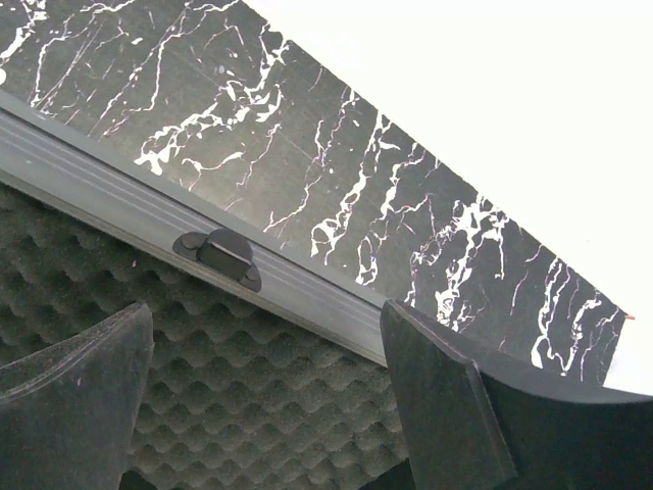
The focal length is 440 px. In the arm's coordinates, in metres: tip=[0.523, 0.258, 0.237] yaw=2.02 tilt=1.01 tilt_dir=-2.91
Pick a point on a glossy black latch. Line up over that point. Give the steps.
Glossy black latch: pixel (219, 249)
Where the gripper would land: (258, 305)
Offset right in the image ~ -0.016 m
Offset up in the image ~ 0.020 m
Image right, in the arm's axes = (cos(yaw), sin(yaw)) = (cos(2.02), sin(2.02)) = (-0.434, 0.901)
Image up, in the arm's axes = (-sin(yaw), cos(yaw)) = (-0.901, -0.434)
Move = offset right * image right + offset up * image up = -0.016 * (-0.434, 0.901) + 0.020 * (-0.901, -0.434) = (-0.011, -0.023) m
Goal = tip + move = (0.523, 0.258) + (-0.011, -0.023) = (0.512, 0.235) m
Length of the move = sqrt((-0.011)**2 + (-0.023)**2) = 0.025 m
Lined up to begin with (within 0.02 m)? 0.025 >= 0.02, so no
